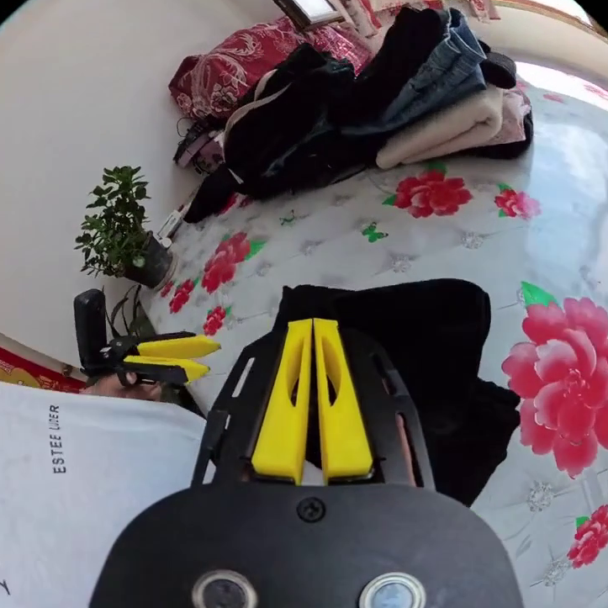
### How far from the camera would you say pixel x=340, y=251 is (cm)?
43.3

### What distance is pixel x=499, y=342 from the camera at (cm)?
22.1

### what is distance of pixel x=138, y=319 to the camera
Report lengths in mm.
967

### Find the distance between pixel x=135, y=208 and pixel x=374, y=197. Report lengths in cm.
83.4

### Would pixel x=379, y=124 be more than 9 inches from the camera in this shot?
yes

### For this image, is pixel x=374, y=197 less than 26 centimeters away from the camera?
no

